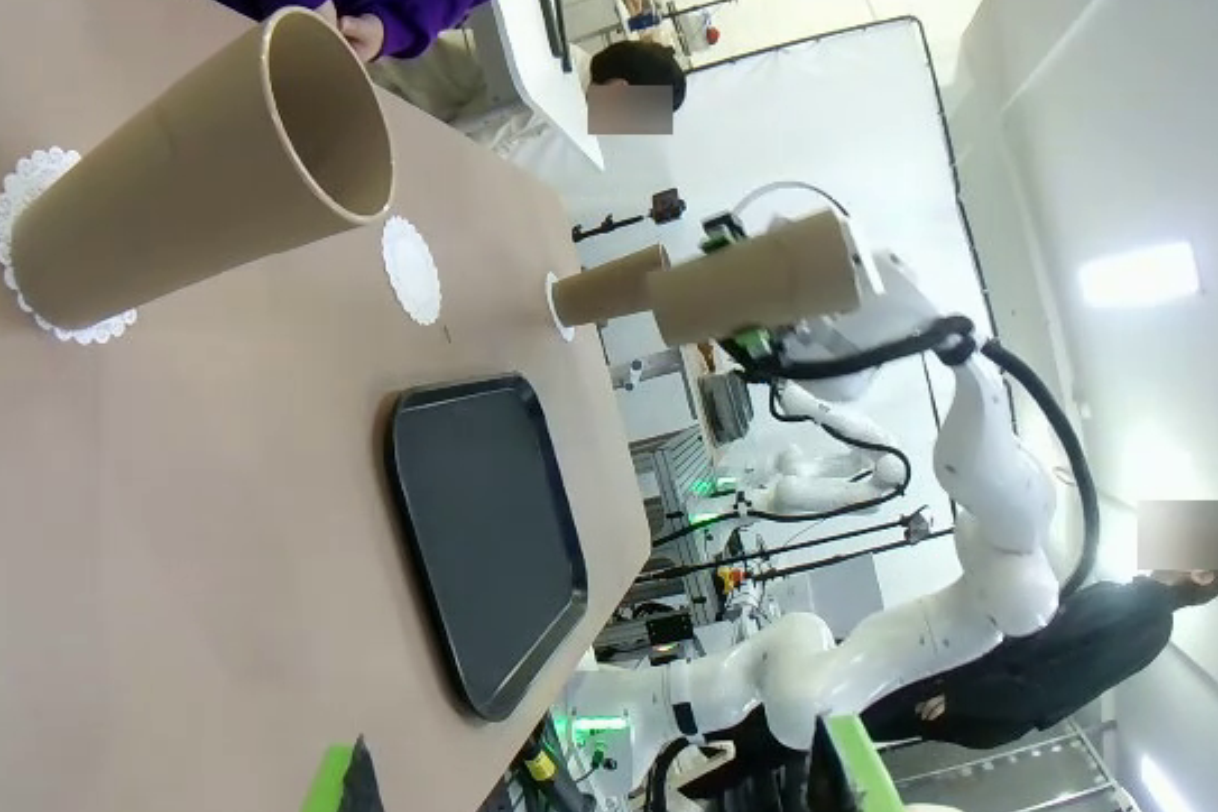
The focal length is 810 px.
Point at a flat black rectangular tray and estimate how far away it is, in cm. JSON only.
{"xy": [487, 543], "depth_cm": 68.4}
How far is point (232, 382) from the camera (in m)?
0.41
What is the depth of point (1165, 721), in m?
2.79
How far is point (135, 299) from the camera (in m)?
0.29
